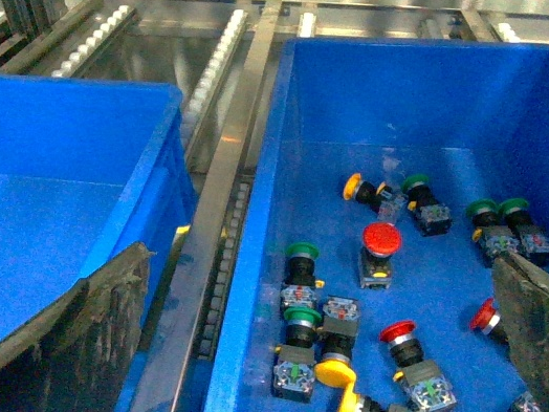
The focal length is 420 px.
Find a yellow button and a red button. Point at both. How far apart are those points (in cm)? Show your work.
Yellow button: at (335, 369), depth: about 36.3 cm
Red button: at (380, 238), depth: about 44.8 cm
Offset in the image plane: about 11.7 cm
Depth offset = 44.8 - 36.3 = 8.5 cm
Total distance = sqrt(offset in the image plane^2 + depth offset^2) = sqrt(11.7^2 + 8.5^2) = 14.5 cm
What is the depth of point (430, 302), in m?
0.447
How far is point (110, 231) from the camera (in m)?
0.319
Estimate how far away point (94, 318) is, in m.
0.077
